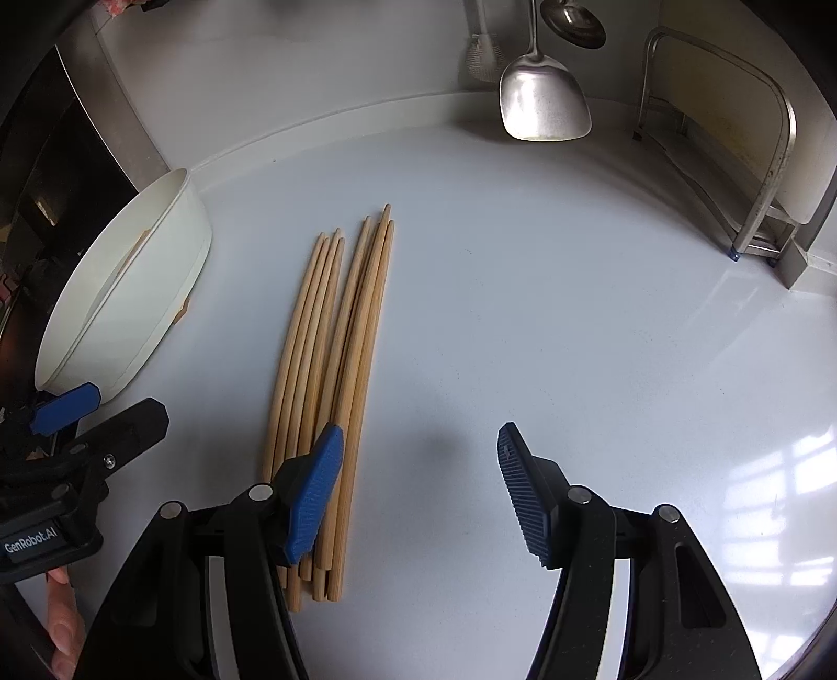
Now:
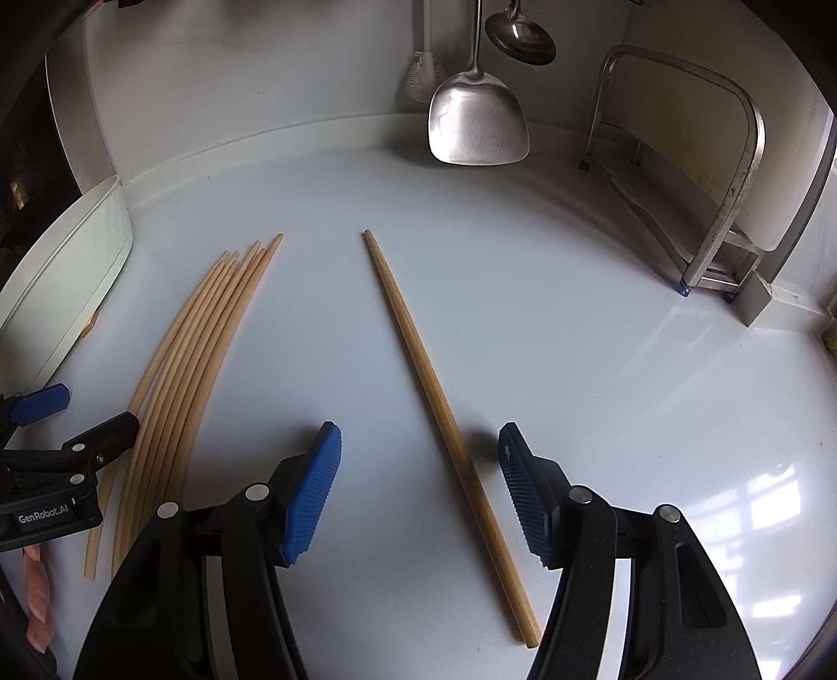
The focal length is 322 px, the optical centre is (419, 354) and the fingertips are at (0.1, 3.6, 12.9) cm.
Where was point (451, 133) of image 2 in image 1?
[521, 111]
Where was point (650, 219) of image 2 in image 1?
[702, 190]
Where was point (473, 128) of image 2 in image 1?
[540, 107]
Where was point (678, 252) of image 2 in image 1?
[728, 222]
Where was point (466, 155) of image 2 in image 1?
[537, 132]
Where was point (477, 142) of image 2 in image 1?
[545, 120]
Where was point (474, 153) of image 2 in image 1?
[543, 130]
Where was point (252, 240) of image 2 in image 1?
[357, 215]
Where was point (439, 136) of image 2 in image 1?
[511, 115]
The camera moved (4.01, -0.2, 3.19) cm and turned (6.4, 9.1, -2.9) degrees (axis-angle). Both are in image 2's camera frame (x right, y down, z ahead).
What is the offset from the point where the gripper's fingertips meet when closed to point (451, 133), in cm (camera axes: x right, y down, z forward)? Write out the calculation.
In image 1: (521, 111)
Lens distortion: too large to triangulate
Depth ≈ 23.3 cm
Right of the camera ≈ 2.7 cm
Down from the camera ≈ -19.5 cm
Offset = (right, down, depth) − fingertips = (2.7, -19.5, 23.3) − (0.1, 3.6, 12.9) = (2.6, -23.1, 10.4) cm
Between the fingers? no
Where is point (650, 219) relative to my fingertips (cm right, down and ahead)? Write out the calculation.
In image 1: (702, 190)
Lens distortion: too large to triangulate
Depth ≈ 19.6 cm
Right of the camera ≈ 18.9 cm
Down from the camera ≈ -11.1 cm
Offset = (right, down, depth) − fingertips = (18.9, -11.1, 19.6) − (0.1, 3.6, 12.9) = (18.8, -14.7, 6.7) cm
Between the fingers? no
